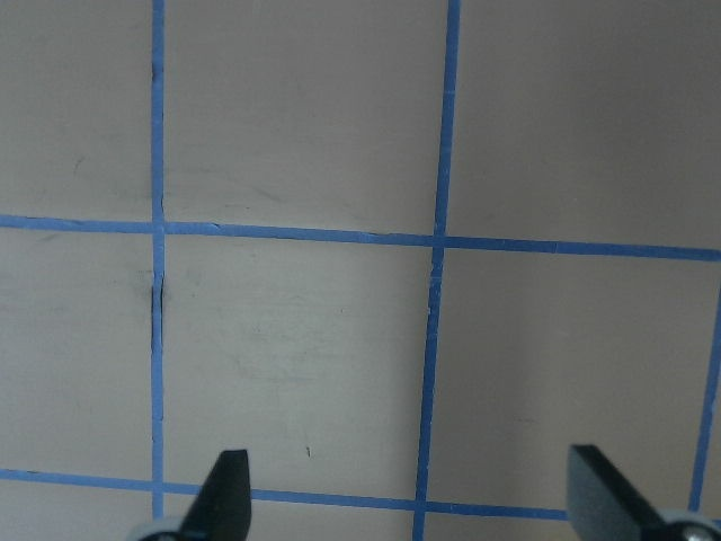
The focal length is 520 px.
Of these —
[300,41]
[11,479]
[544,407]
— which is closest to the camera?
[300,41]

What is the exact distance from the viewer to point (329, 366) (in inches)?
17.90

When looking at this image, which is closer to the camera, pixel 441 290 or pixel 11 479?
pixel 441 290

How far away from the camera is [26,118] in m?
0.439

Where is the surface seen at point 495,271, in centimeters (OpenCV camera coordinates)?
(10.9, 0.1, 43.8)

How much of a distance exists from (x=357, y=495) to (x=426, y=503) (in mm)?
62

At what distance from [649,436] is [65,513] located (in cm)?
53.4

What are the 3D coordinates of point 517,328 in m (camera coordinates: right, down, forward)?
(0.129, 0.050, 0.443)

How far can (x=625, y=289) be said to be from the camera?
43.5 centimetres

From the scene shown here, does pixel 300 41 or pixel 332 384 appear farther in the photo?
pixel 332 384

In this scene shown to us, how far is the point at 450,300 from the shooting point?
17.43 inches

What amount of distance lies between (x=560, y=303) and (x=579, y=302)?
16 mm

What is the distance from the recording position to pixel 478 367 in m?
0.449

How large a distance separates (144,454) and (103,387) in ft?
0.237

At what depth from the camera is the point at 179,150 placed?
436mm

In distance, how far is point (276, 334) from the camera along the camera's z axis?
1.486 feet

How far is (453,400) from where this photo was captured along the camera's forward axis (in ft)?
1.488

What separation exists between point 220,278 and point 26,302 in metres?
0.177

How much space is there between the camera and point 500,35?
41.4cm

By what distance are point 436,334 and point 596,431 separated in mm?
163

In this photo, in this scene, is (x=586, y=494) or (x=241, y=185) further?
(x=241, y=185)

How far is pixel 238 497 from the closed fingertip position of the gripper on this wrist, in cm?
5.2

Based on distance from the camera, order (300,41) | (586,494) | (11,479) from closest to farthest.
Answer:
(586,494) → (300,41) → (11,479)

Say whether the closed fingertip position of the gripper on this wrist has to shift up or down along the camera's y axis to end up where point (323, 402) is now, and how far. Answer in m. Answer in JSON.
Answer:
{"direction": "down", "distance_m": 0.059}

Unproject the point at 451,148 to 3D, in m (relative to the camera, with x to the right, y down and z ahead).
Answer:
(0.070, -0.099, 0.427)

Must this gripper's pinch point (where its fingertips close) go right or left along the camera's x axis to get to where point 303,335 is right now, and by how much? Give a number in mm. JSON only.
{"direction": "left", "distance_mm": 65}

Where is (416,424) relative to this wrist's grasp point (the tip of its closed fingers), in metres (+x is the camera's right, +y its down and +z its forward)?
(0.033, 0.077, 0.297)
